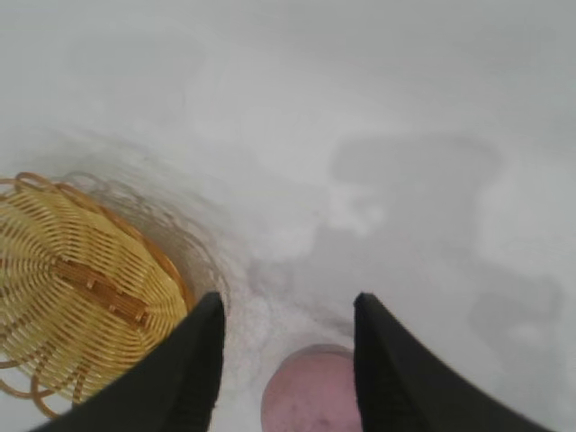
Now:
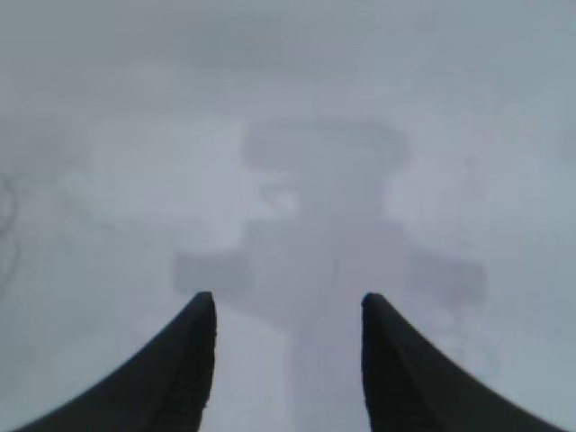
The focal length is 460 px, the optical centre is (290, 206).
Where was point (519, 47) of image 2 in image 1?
out of view
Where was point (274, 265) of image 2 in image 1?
out of view
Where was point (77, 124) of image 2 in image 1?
[343, 299]
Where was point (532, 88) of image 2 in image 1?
out of view
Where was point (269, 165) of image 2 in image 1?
out of view
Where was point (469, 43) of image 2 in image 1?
out of view
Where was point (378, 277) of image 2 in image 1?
out of view
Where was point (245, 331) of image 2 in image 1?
out of view
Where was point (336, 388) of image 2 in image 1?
out of view
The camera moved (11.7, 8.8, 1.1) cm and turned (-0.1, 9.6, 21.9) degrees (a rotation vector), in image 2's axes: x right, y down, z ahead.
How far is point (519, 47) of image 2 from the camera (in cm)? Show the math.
Same point in image 1: out of view, so can't triangulate
Depth ≈ 23.6 cm
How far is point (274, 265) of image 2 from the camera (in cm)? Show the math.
Same point in image 1: out of view, so can't triangulate
Depth ≈ 24.9 cm
